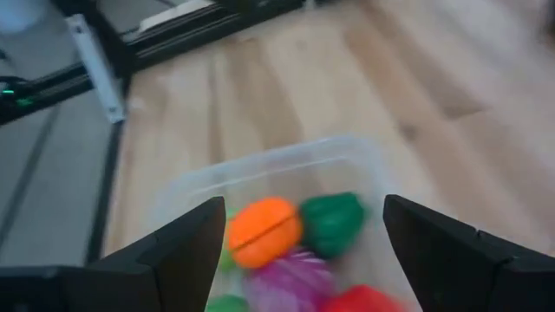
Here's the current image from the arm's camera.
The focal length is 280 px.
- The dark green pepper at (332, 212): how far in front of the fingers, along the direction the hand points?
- 7.1 cm.
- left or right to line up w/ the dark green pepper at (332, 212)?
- Right.
